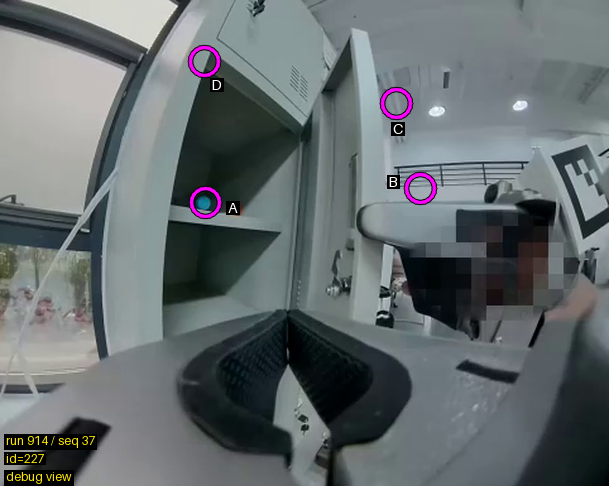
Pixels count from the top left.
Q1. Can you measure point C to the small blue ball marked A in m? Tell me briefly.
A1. Just about 6.13 m.

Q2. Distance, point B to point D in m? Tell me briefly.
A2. Roughly 6.85 m.

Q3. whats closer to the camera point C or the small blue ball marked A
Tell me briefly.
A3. Going with the small blue ball marked A.

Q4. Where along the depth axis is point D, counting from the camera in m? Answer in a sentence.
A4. It's 0.15 m away.

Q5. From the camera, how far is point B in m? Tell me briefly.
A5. Depth: 5.60 m.

